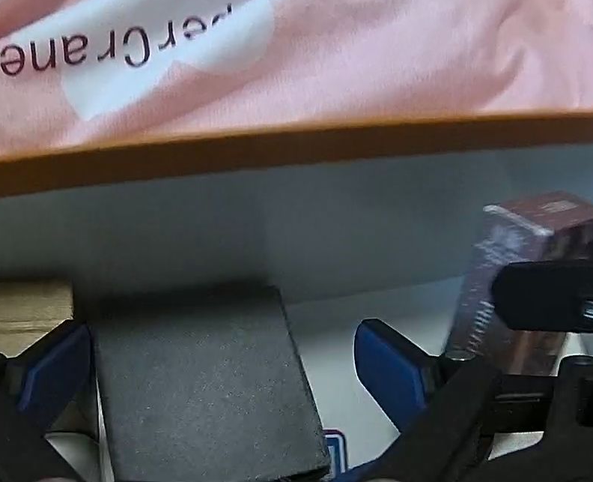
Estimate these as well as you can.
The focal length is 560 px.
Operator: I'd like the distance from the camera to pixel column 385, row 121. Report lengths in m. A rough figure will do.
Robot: 0.15 m.
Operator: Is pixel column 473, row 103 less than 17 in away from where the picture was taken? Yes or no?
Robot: Yes.
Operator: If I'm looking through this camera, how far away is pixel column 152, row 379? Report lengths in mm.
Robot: 183 mm.
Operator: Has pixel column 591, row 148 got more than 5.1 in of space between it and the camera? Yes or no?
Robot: Yes.
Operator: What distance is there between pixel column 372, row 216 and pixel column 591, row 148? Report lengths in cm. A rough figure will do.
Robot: 9 cm.
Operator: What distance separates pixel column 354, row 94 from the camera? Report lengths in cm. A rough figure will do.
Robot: 28 cm.
